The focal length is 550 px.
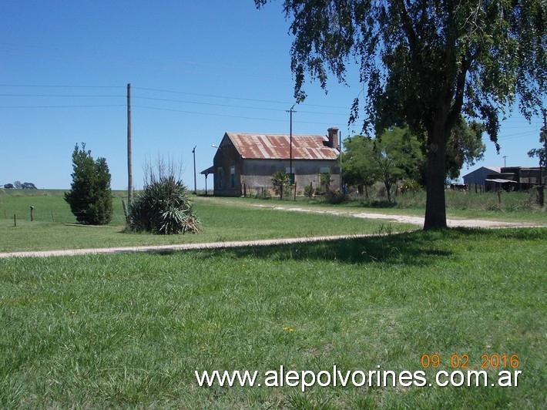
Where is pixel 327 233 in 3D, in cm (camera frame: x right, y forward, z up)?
(201, 2053, -104)

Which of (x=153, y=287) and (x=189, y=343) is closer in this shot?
(x=189, y=343)

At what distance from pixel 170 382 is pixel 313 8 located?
11758 millimetres

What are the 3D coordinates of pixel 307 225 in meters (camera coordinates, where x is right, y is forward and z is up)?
(1.60, 25.83, -0.95)

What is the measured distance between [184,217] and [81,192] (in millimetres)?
9404

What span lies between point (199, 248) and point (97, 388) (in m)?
10.0

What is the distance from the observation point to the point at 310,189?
187 feet

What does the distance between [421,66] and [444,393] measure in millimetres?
11603

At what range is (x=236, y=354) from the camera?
16.9 ft

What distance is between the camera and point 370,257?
35.7ft

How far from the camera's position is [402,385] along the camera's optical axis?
4547mm

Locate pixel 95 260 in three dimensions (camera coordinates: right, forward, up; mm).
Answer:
(-3585, 11195, -1128)

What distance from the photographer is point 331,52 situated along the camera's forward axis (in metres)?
14.6

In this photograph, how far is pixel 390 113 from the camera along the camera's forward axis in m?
14.3

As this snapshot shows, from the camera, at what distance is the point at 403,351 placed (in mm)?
5215

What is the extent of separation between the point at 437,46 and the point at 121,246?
36.1ft

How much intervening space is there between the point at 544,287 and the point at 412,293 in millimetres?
1873

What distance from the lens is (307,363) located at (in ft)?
16.3

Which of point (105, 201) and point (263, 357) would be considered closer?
point (263, 357)

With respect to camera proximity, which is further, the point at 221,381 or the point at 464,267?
the point at 464,267

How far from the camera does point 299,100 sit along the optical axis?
50.1ft

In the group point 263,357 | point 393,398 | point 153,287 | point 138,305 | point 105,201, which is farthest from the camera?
point 105,201

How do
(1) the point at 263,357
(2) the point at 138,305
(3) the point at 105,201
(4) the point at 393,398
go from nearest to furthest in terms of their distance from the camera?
(4) the point at 393,398, (1) the point at 263,357, (2) the point at 138,305, (3) the point at 105,201
